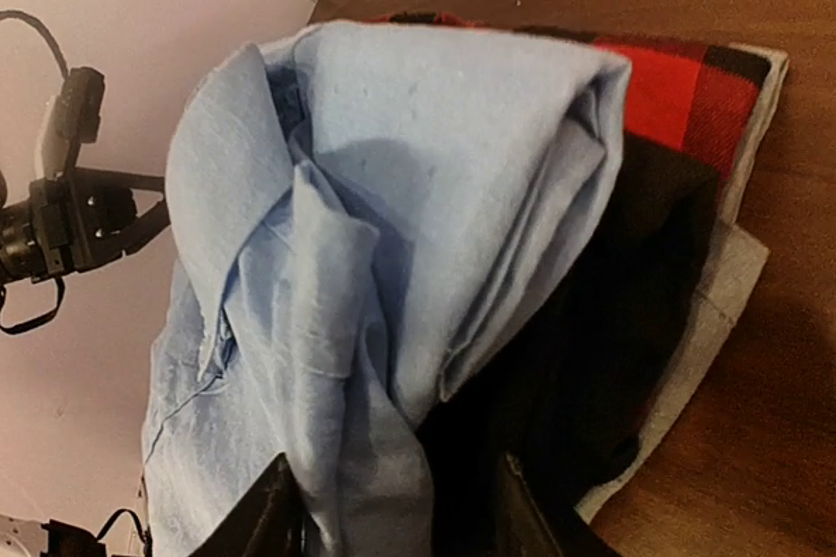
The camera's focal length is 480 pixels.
Question: What two moves in the plane perpendicular to the gripper's axis would put the TCP in line with the blue cloth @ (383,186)? I need it in cm. Roughly is fine. Spell it out.
Answer: left: zero centimetres, up: five centimetres

Question: Report the distance the blue cloth lies ahead of the fingertips along the gripper's heading. I need it in cm. Roughly is fine. Spell it out.
Answer: four centimetres

